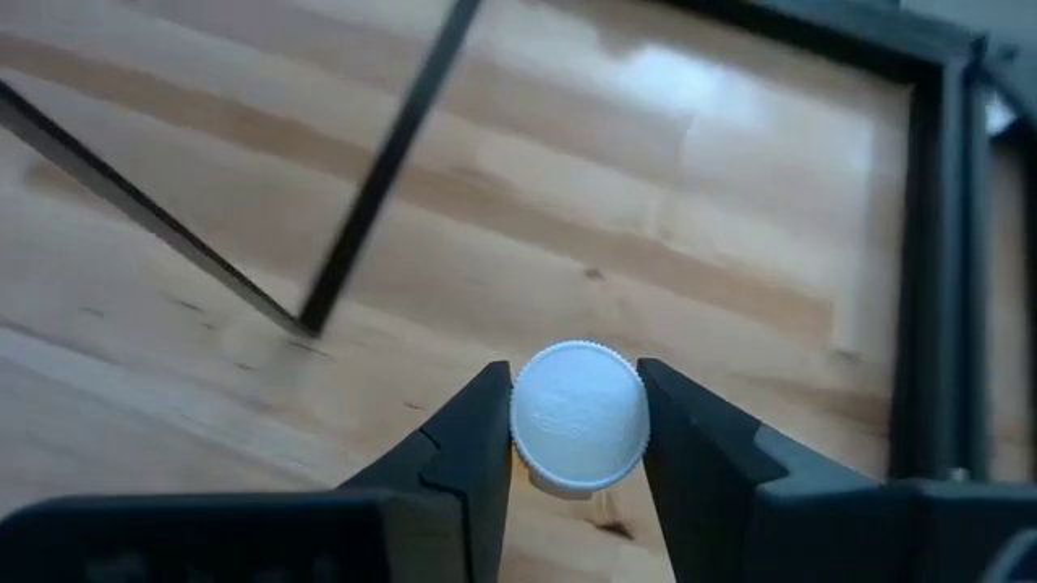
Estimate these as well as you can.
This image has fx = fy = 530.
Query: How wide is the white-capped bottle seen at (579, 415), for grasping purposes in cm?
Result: ~2.6 centimetres.
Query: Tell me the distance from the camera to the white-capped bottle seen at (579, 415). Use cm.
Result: ~9.6 centimetres.
